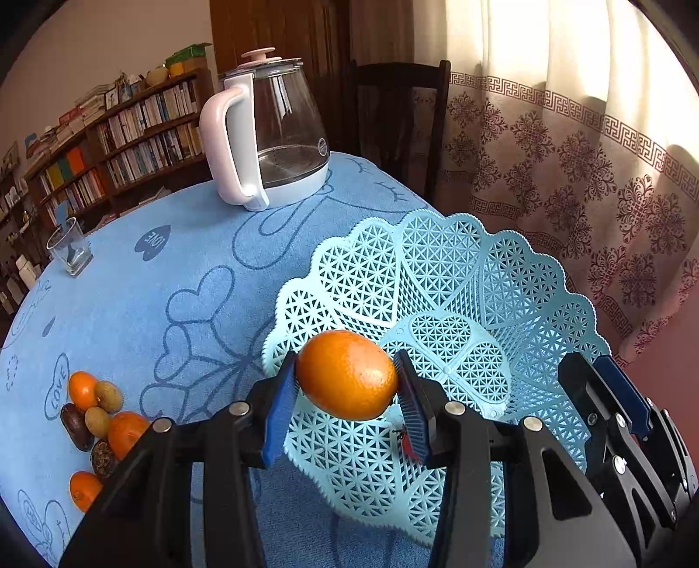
(1) Judging sizes from this photo as if everything were the same distance away, would you overestimate or underestimate the size of the white handle at <241, 172> relative to the large orange at <345, 373>?
Options: underestimate | overestimate
Solution: underestimate
(2) For someone standing in front of the camera and facing it, is the white handle at <241, 172> to their left or right?
Options: left | right
Solution: right
(3) Stretching a string straight from the camera to each, which of the large orange at <345, 373> or the white handle at <241, 172> needs more string?
Options: the white handle | the large orange
Solution: the white handle
(4) If you moved each item into the custom-cut foam slot meant for the other, which would drop in easily, the large orange at <345, 373> or the white handle at <241, 172>?
Options: the large orange | the white handle
Solution: the large orange
(5) With only a small cloth at hand, which would be easier to cover completely, the large orange at <345, 373> or the white handle at <241, 172>?
Options: the white handle | the large orange
Solution: the large orange
(6) Turning the camera which way, right or left, would succeed in moving the white handle at <241, 172> toward the centre of the frame?
Options: right | left
Solution: left
